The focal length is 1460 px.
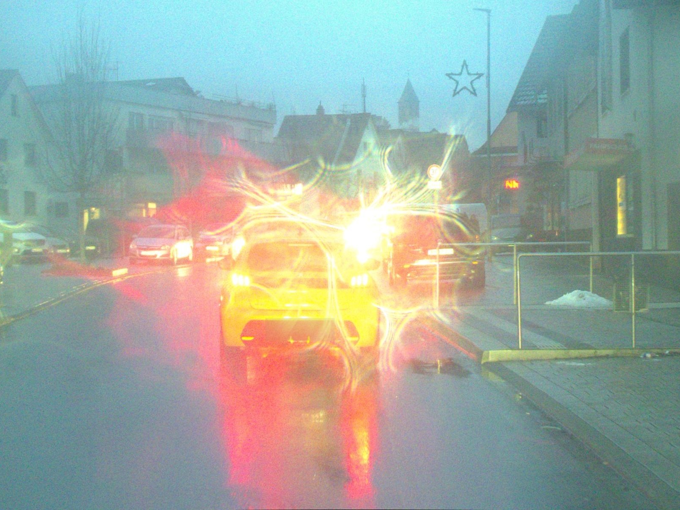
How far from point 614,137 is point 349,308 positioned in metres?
22.4

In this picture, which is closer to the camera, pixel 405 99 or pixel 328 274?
pixel 328 274

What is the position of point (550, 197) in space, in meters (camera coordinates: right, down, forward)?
(9.80, -2.64, 67.69)

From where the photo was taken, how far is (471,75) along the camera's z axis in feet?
161

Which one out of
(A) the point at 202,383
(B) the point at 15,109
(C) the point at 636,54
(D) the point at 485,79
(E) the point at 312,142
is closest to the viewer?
(A) the point at 202,383

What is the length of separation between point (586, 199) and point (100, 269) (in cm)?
1608

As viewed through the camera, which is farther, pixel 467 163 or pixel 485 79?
pixel 467 163

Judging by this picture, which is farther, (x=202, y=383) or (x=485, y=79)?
(x=485, y=79)

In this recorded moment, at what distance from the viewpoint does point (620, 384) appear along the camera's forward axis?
43.3ft

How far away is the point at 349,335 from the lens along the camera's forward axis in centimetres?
1473

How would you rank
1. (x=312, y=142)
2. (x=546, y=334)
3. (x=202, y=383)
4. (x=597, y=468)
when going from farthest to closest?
1. (x=312, y=142)
2. (x=546, y=334)
3. (x=202, y=383)
4. (x=597, y=468)

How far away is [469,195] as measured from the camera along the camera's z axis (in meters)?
58.3

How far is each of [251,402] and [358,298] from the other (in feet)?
4.90

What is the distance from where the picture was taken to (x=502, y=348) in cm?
1573

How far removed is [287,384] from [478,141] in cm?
4417

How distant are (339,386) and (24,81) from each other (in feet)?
218

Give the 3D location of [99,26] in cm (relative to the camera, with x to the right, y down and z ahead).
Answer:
(-728, -686, 4407)

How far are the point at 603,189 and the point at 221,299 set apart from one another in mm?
28273

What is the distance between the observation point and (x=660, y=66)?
1120 inches

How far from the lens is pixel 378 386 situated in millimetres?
14734

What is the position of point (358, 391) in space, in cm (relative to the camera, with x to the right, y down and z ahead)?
(18, 137, 1475)

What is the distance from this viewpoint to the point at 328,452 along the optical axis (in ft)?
48.1

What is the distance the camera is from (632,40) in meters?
31.6
